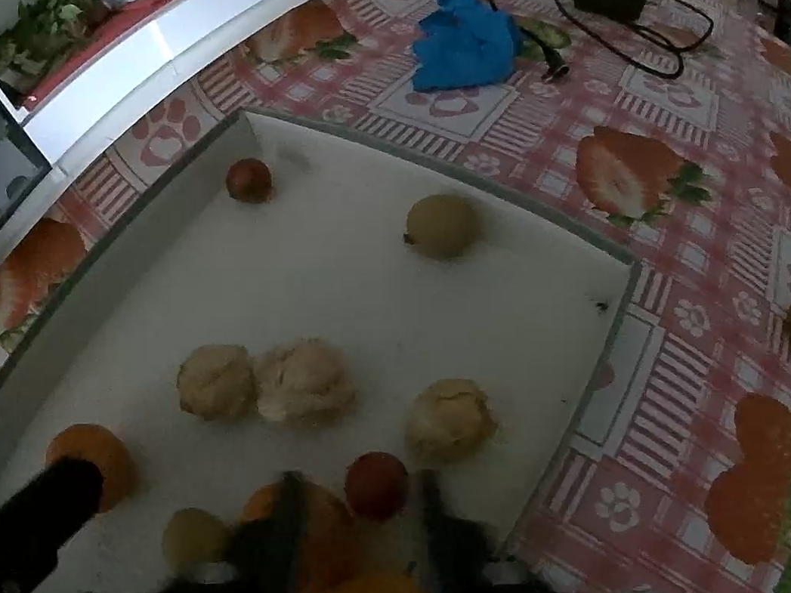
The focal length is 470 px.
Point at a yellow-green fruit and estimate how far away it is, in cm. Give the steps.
Location: (440, 224)
Edges: (406, 227), (479, 227)
Size in pixels = 479 - 406 = 73 px
Actual size ≈ 3.0 cm
Distance from the camera = focal length × actual size / size in pixels = 470 × 3.0 / 73 = 19.3 cm
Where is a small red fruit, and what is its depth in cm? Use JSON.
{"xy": [248, 180], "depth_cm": 21.2}
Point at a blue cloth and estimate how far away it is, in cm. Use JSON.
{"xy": [470, 44], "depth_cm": 25.2}
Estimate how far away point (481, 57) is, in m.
0.244
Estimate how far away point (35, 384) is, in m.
0.188
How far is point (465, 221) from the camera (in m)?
0.181
